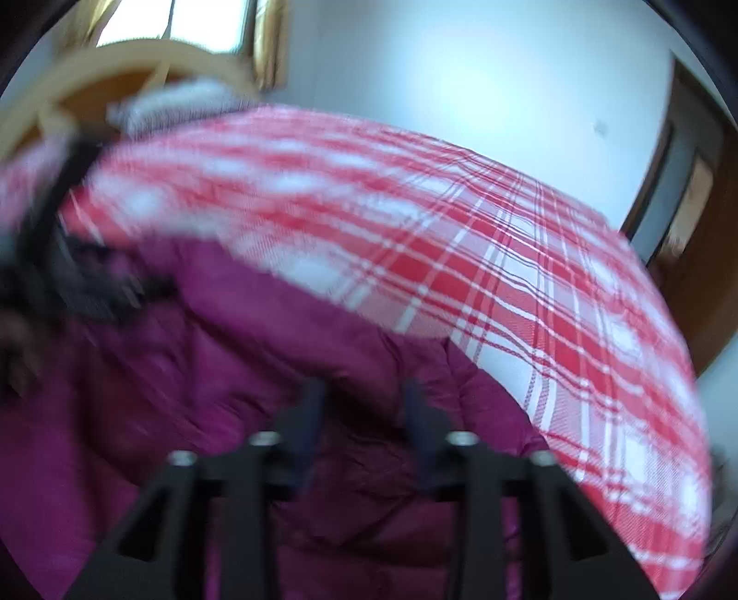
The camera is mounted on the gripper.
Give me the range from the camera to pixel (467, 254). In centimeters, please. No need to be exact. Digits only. 28
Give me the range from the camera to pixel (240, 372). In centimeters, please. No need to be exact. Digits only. 13
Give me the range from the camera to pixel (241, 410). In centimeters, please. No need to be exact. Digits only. 12
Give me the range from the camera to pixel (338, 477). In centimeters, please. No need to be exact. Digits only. 11
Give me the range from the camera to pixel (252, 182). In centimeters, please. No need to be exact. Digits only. 33
